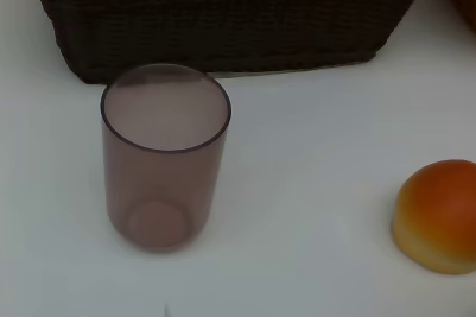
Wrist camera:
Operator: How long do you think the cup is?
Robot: About 4.2 inches, I think.
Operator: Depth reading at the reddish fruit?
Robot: 15.9 inches from the camera.
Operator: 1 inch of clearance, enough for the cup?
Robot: no
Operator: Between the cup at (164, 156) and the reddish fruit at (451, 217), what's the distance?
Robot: I'd say 6.7 inches.
